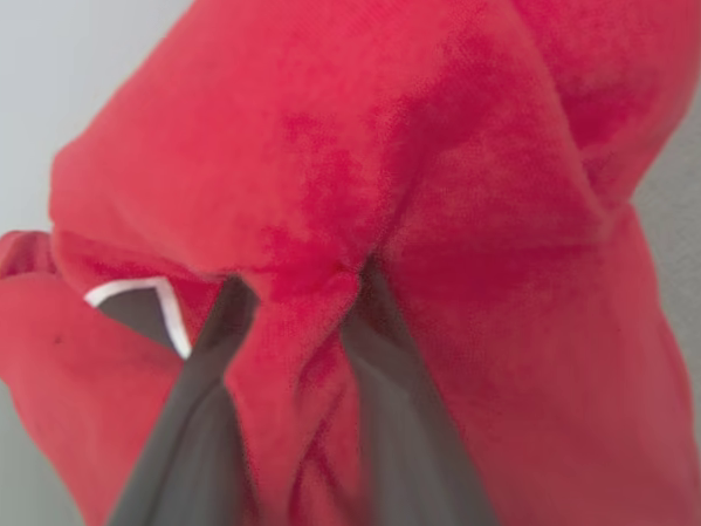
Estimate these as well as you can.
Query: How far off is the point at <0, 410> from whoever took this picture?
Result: 64.8 centimetres
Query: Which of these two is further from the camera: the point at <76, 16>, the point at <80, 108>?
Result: the point at <80, 108>
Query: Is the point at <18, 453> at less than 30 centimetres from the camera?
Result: no
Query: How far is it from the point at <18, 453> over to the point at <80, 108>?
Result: 40.2 centimetres
